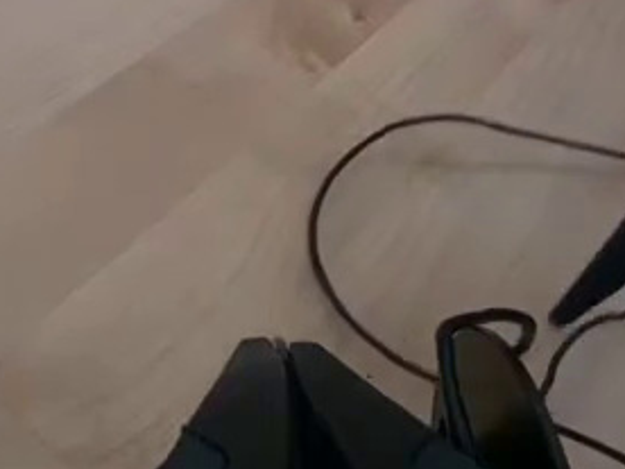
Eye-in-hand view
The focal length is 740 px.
Input: How far off is pixel 594,62 from whoever took this picture (m)? A rough figure will do. Tell me briefly.
Output: From the lens, pixel 594,62 is about 0.32 metres away.
Input: How far away does pixel 28,173 sit from the point where this was shot (m)? A rough figure will do. Use a full sentence.
Output: The distance from the camera to pixel 28,173 comes out to 0.19 metres.
Input: is pixel 286,320 closer than 0.4 metres to the camera
Output: Yes
Input: Depth check: which is nearer the camera, pixel 300,175 or pixel 152,465? Use a full sentence.
Output: Comparing pixel 300,175 and pixel 152,465, the smaller distance from the camera belongs to pixel 152,465.
Input: Depth estimate for pixel 39,415, please. Use m. A rough figure will do. Tell me briefly.
Output: The camera sees pixel 39,415 at a depth of 0.17 metres.
